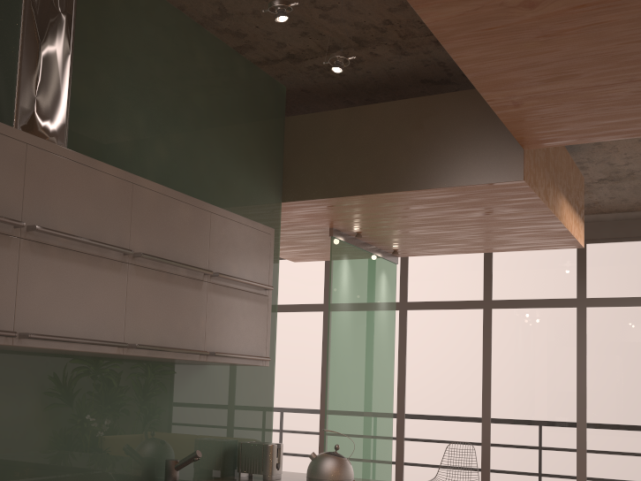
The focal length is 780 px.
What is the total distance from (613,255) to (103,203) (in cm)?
660

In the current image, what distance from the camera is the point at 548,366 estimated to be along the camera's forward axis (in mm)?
8419

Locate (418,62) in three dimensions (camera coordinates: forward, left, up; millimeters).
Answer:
(4818, -587, 1065)

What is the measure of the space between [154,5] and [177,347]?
1791 mm

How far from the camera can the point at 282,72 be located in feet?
16.5

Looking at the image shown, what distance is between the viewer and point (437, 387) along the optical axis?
8934 millimetres

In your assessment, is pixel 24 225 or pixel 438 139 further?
pixel 438 139

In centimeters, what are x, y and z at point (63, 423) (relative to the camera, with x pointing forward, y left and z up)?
(330, 111, -79)

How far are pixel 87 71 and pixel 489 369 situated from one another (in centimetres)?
629

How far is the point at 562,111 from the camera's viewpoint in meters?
3.85

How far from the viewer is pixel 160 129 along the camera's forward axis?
4.04 metres

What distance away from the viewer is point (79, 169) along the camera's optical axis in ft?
9.75

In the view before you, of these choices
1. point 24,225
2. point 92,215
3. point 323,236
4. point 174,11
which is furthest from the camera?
point 323,236

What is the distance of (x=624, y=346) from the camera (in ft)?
26.6

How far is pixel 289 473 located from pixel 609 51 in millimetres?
2953

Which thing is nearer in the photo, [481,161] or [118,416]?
[118,416]

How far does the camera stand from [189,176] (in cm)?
424

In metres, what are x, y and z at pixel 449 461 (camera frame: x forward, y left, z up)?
(8.42, -1.42, -2.43)

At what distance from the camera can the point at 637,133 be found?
4113mm

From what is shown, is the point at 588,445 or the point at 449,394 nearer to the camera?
the point at 588,445

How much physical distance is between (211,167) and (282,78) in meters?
1.01

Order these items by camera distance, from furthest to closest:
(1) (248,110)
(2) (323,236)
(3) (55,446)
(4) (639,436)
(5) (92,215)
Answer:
(4) (639,436)
(2) (323,236)
(1) (248,110)
(3) (55,446)
(5) (92,215)

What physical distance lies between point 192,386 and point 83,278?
4.46ft
